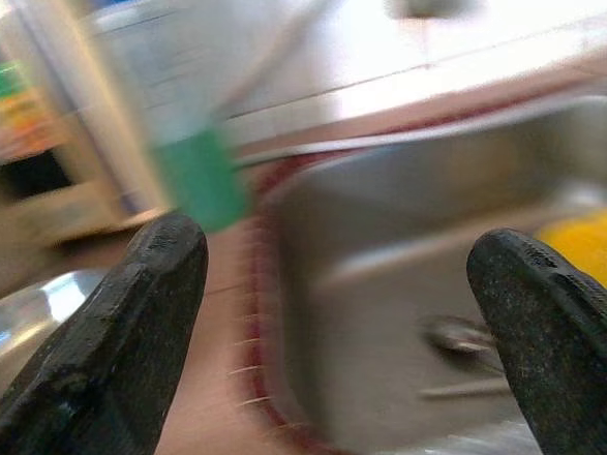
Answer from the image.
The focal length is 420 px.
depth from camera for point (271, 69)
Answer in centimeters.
Roughly 46.4 cm
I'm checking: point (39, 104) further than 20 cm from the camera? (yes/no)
Yes
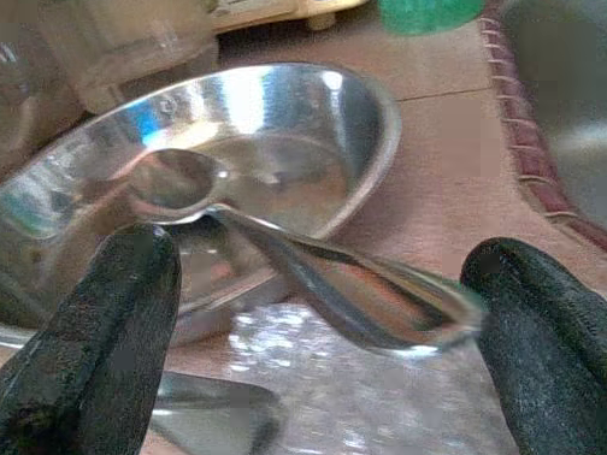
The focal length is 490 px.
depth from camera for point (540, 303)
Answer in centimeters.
Roughly 7.6 cm
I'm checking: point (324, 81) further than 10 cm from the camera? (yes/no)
Yes
